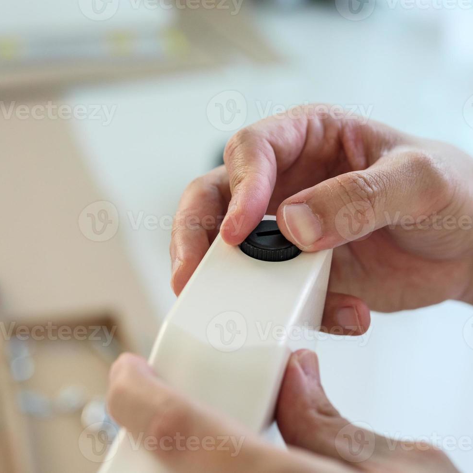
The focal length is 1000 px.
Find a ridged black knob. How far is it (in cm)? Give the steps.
Location: (269, 243)
Endpoints: (246, 238), (301, 252)
Apparent span = √((301 - 246)² + (252 - 238)²) = 57 px
Physical span ≈ 2.2 cm
Depth = focal length · physical span / apparent span = 1000 · 2.2 / 57 = 38.6 cm
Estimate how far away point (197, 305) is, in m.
0.357
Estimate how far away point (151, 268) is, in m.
0.563
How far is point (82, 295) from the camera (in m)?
0.540
